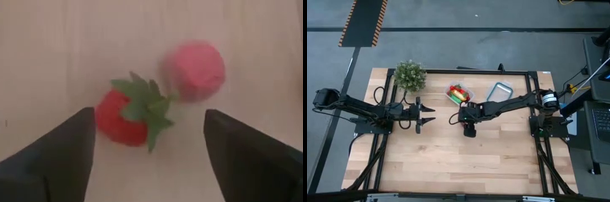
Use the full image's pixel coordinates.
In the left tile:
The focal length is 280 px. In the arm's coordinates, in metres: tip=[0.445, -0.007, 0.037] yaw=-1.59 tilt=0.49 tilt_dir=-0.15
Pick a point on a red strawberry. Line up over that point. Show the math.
Red strawberry: pixel (127, 116)
Where the gripper would land: (142, 126)
Gap right in the picture ≈ -0.007 m
Gap up in the picture ≈ 0.005 m
Picture right, in the arm's axes = (cos(yaw), sin(yaw)) = (cos(-1.59), sin(-1.59)) = (-0.019, -1.000)
Picture up, in the arm's axes = (-sin(yaw), cos(yaw)) = (1.000, -0.019)
Move = gap right × picture right + gap up × picture up = -0.007 × (-0.019, -1.000) + 0.005 × (1.000, -0.019) = (0.005, 0.007) m
New position = tip + move = (0.445, -0.007) + (0.005, 0.007) = (0.450, 0.000) m
Distance to move = √(0.005² + 0.007²) = 0.009 m
Lined up already (within 0.02 m)? 0.009 < 0.02, so yes
